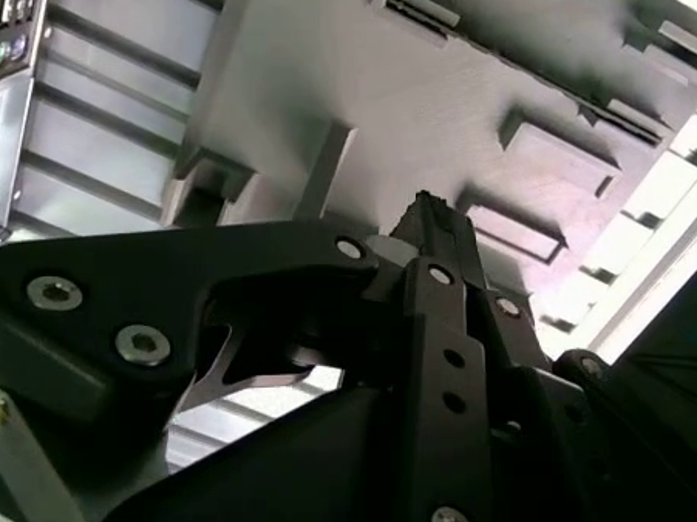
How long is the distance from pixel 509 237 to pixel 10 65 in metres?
0.245

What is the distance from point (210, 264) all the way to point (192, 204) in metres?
0.220

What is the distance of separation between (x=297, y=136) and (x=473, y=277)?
0.189 meters

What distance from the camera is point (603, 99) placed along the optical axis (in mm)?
281

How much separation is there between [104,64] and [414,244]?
0.229 m

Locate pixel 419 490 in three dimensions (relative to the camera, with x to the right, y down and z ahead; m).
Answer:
(0.008, 0.026, 0.068)

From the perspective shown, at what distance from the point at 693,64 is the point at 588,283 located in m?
0.133

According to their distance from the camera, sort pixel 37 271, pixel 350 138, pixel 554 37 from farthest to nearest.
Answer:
pixel 350 138, pixel 554 37, pixel 37 271

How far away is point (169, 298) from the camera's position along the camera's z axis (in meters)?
0.087

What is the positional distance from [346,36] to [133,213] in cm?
15.5

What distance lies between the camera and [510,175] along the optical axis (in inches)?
12.00

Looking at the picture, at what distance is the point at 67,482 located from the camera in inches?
2.77

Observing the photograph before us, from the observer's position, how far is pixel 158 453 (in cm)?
8.0

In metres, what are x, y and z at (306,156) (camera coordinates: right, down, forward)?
(-0.020, -0.052, 0.311)

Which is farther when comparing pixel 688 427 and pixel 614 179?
pixel 688 427

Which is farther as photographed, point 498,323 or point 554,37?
point 554,37

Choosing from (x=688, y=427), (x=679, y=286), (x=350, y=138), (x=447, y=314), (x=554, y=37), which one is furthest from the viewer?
(x=688, y=427)

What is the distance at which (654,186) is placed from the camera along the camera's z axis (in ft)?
1.006

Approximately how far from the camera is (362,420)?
8.5cm

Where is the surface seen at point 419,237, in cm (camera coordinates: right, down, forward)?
(1.7, -0.6, 14.5)

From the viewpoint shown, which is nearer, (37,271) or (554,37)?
(37,271)

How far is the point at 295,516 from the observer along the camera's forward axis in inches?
2.65

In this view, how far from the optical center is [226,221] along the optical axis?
293 millimetres
